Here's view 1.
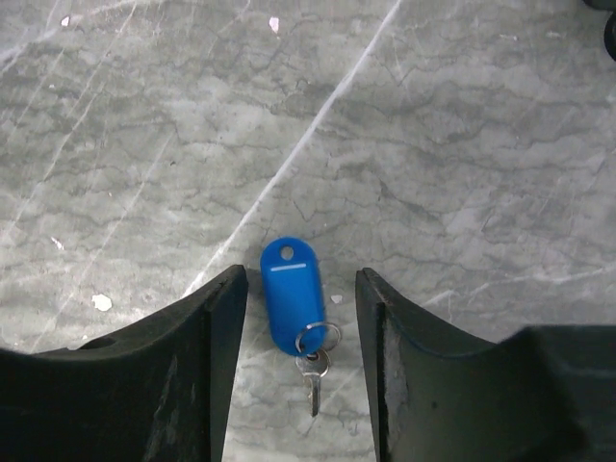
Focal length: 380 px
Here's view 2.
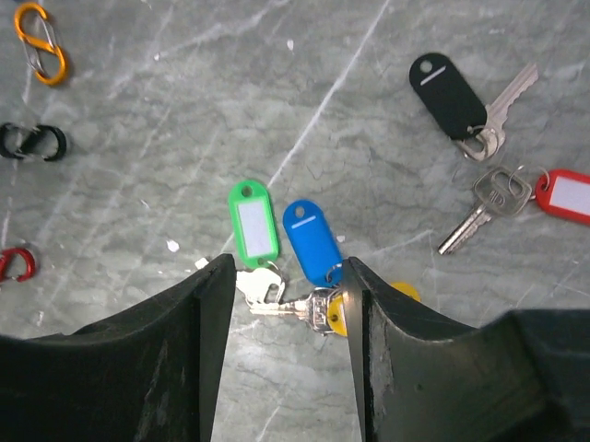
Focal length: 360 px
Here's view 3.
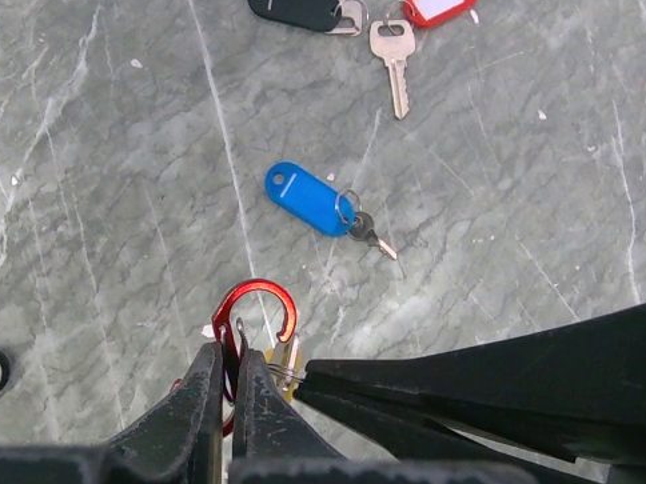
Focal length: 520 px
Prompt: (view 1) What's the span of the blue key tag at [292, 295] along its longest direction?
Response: Probably 4.9 centimetres.

